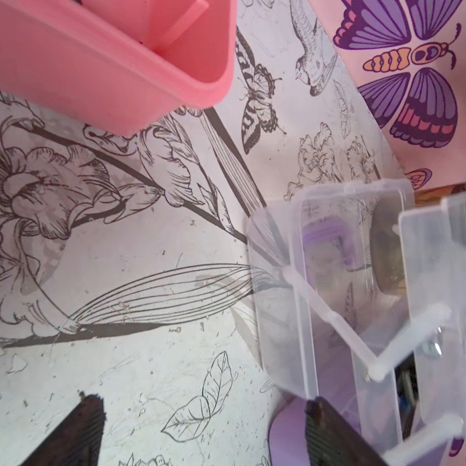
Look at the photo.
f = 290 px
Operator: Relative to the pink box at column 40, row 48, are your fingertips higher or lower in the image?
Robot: Lower
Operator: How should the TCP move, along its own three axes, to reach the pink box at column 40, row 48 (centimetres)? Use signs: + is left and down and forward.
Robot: 5.4, -10.1, 4.9
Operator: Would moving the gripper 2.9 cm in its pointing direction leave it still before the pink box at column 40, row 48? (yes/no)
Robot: Yes
